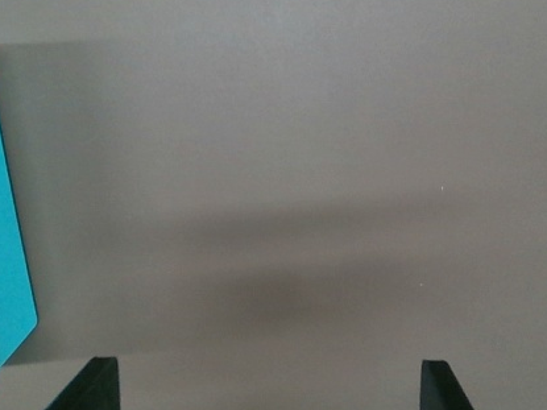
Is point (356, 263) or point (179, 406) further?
point (179, 406)

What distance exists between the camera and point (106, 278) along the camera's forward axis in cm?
56.3

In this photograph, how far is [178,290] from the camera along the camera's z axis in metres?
0.562

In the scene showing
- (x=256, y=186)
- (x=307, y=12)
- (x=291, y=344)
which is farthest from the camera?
(x=291, y=344)

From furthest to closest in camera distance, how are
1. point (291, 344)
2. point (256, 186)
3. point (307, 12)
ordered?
point (291, 344), point (256, 186), point (307, 12)

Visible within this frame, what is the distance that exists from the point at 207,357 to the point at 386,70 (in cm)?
36.4

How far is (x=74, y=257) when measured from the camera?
0.559 meters

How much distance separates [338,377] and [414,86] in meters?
0.328

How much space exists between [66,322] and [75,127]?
0.214 meters

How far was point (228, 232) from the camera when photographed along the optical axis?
0.545 meters

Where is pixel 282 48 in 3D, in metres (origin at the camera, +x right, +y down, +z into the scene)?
(0.009, -0.156, 0.498)

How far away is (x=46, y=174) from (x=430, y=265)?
413 mm

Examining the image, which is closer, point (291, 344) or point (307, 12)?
point (307, 12)

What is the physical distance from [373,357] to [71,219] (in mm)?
358

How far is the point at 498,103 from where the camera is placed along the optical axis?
49.9cm

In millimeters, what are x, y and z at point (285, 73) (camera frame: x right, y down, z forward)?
(12, -132, 504)

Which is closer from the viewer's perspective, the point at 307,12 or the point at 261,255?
the point at 307,12

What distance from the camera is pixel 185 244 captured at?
0.550 metres

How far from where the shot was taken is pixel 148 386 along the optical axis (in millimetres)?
590

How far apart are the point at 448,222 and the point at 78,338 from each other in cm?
42.1

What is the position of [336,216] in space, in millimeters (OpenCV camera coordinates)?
(67, 12, 535)

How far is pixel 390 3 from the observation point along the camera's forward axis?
1.585 ft

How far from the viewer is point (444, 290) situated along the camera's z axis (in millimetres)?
548
